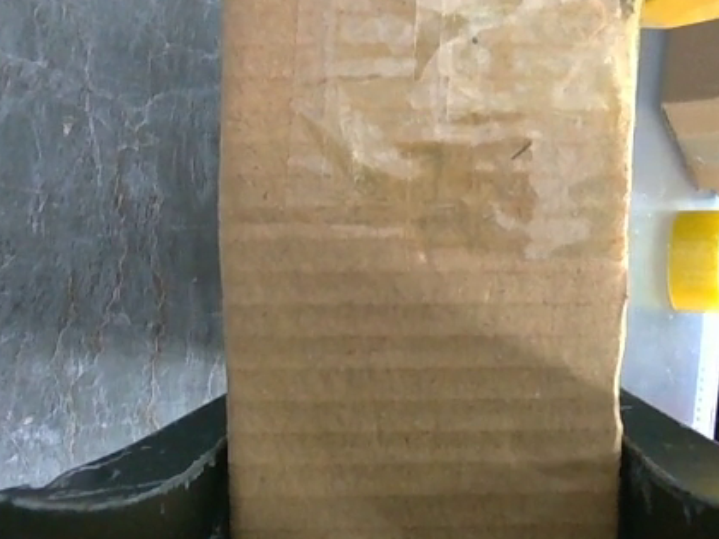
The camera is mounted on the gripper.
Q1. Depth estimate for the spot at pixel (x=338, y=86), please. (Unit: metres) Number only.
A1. 0.079

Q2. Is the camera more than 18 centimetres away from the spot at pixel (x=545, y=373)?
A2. no

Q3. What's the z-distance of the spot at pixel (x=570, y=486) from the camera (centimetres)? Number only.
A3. 8.0

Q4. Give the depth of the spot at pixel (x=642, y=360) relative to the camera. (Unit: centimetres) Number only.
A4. 51.5

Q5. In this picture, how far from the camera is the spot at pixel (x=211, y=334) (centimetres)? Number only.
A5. 20.4

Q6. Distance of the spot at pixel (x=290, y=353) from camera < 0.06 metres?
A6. no

